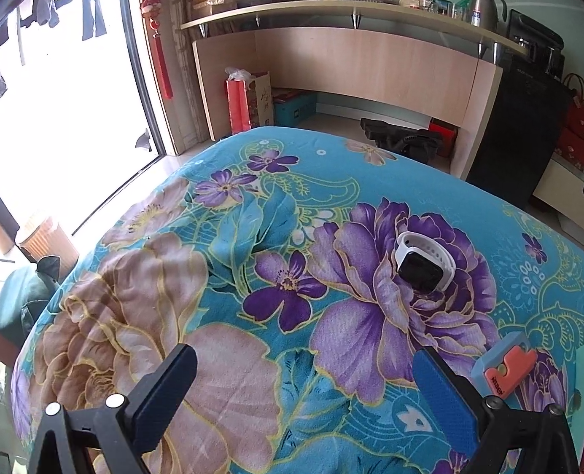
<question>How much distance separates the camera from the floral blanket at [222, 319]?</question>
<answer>~0.188 m</answer>
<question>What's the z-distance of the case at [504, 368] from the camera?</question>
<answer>~0.129 m</answer>
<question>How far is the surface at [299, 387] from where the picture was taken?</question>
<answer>~0.153 m</answer>
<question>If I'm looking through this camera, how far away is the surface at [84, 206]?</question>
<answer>~1.153 m</answer>
